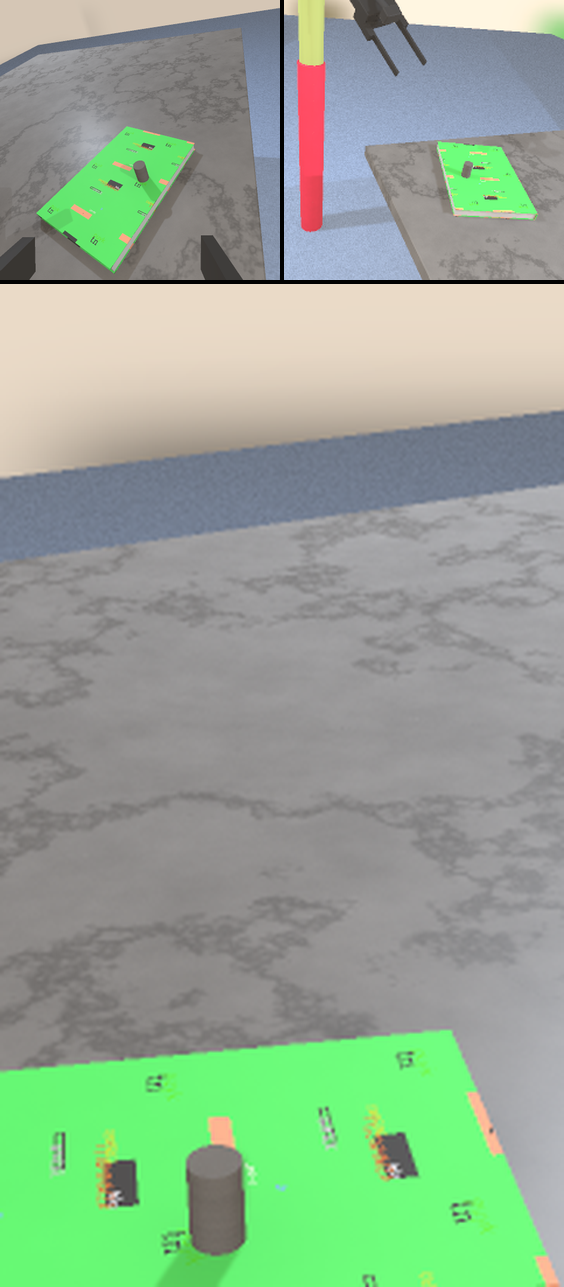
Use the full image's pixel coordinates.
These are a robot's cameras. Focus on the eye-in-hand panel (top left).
Now determine: pixel 5,209 or the cylinder located at 140,171, which is farther from the camera?

pixel 5,209

I'd like the distance from the camera to the book located at 116,195. [centimeters] Round it.

33

Could you tell me how far apart pixel 80,50 and pixel 140,45 really are (centimeters)? Round it.

37

Guess how far pixel 106,232 is from the lens. [centimeters] Round it.

29

is pixel 113,200 nearer to camera compared to pixel 80,50
Yes or no?

Yes

